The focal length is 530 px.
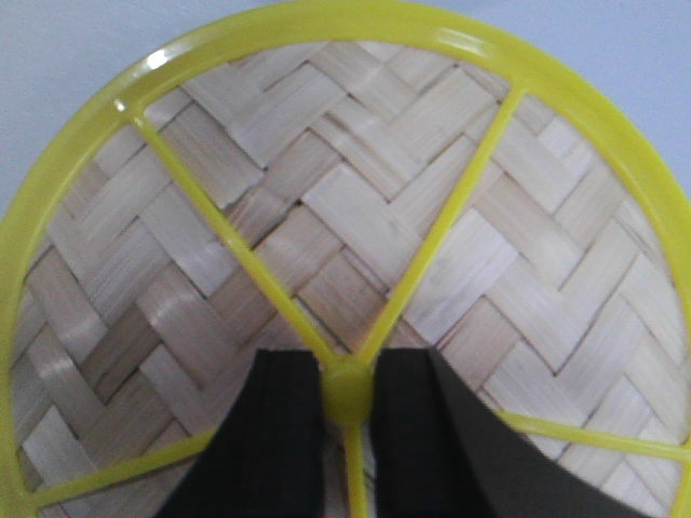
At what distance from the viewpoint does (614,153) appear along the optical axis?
149mm

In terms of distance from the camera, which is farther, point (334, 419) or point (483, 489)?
point (334, 419)

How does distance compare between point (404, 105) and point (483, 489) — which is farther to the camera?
point (404, 105)

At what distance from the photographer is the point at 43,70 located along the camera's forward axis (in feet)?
0.67

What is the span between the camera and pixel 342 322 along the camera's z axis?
0.12 metres

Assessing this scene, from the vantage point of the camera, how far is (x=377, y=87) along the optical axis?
0.14 meters

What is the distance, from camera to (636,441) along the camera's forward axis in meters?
0.13

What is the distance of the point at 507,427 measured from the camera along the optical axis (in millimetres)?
83

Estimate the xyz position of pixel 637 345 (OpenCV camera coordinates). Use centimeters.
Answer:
(7.5, 2.5, 13.6)

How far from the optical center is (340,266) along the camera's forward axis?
127mm

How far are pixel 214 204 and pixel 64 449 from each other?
0.07 metres

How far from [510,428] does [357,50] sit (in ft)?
0.35

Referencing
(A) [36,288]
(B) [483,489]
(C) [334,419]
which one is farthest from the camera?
(A) [36,288]

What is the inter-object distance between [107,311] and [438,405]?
0.270ft

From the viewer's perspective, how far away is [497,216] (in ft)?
0.45

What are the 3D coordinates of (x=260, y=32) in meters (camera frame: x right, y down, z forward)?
(-0.023, -0.059, 0.149)

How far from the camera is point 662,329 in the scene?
0.458 feet

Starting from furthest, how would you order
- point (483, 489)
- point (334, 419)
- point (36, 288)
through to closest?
1. point (36, 288)
2. point (334, 419)
3. point (483, 489)

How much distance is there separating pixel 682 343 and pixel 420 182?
8.1 cm

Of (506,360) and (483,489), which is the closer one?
(483,489)

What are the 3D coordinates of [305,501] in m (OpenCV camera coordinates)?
(-0.005, 0.036, 0.075)

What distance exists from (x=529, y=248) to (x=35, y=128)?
0.18 m

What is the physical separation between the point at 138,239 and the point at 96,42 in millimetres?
116
